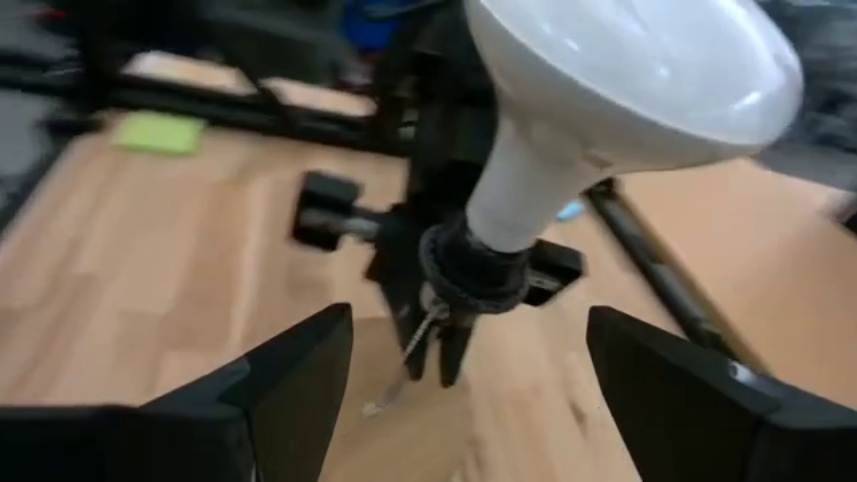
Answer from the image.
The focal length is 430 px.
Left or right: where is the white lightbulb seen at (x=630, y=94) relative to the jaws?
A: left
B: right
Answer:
B
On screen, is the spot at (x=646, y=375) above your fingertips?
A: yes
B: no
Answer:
B
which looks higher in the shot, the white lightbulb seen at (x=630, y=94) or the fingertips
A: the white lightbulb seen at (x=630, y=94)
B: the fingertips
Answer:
A
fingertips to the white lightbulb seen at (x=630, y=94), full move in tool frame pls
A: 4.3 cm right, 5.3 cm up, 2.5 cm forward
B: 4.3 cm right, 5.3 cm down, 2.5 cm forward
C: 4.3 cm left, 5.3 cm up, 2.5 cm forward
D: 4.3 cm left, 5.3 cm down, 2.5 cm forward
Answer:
A
